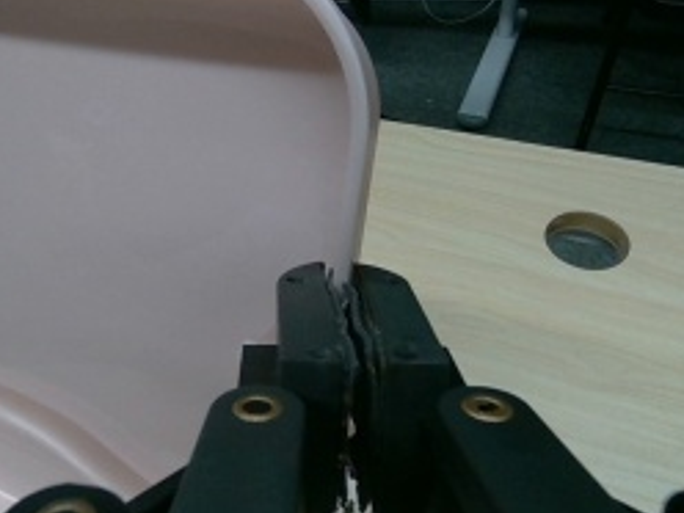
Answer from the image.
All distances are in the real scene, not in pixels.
The point at (x=78, y=75) and the point at (x=161, y=470) sit about 108 mm from each other.
The distance of the point at (x=117, y=390) from the point at (x=252, y=420) is about 112 mm.
The point at (x=238, y=252) sits 132 mm from the camera.
The point at (x=252, y=420) sits 66 mm from the camera.
The distance from the camera to the point at (x=78, y=75) is 143 mm.
The z-distance from the camera to the point at (x=186, y=210) is 137 mm.
The point at (x=117, y=390) sits 163 mm from the camera.
